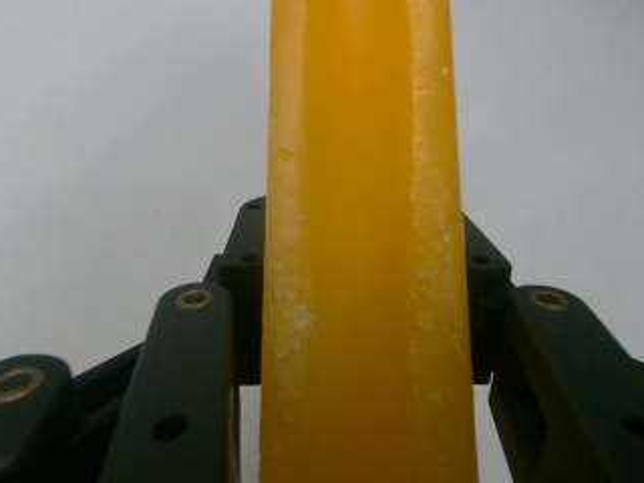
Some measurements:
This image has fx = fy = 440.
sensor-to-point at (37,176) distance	19.7 centimetres
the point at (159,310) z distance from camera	7.3 centimetres
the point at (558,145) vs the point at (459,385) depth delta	16.1 centimetres
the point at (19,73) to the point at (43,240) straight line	8.8 centimetres
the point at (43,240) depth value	19.0 centimetres
